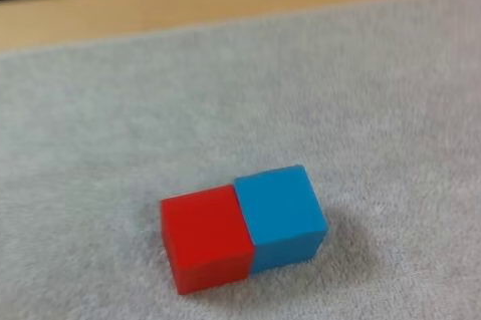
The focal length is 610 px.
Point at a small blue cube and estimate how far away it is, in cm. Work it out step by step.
Location: (286, 222)
Endpoints: (273, 169), (292, 262)
Size in pixels = √((292 − 273)² + (262 − 169)²) = 95 px
Actual size ≈ 4.8 cm
Depth = focal length × actual size / size in pixels = 610 × 4.8 / 95 = 30.8 cm
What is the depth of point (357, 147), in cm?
35.0
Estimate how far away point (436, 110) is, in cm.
36.4
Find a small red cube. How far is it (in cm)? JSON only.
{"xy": [206, 237], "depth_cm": 27.8}
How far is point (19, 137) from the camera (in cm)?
34.2
